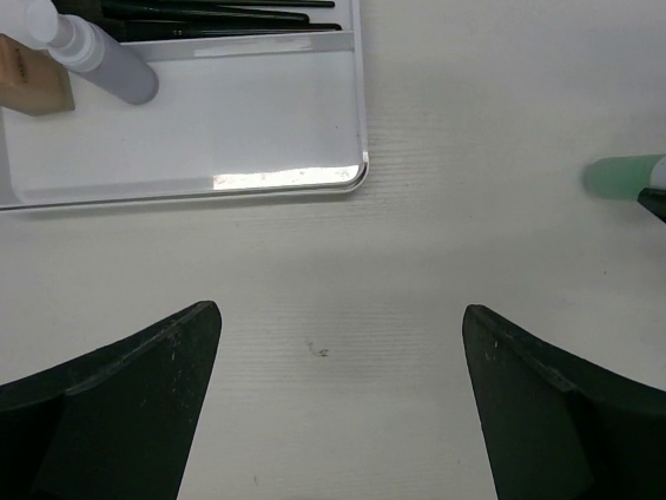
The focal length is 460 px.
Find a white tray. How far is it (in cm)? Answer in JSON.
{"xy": [279, 181], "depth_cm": 34.4}
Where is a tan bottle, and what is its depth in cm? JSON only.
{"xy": [27, 76], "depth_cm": 28.3}
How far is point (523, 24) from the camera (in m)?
0.345
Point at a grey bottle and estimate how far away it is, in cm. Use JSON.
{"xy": [98, 58], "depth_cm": 26.0}
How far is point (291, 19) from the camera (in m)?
0.328
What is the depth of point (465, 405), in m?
0.368
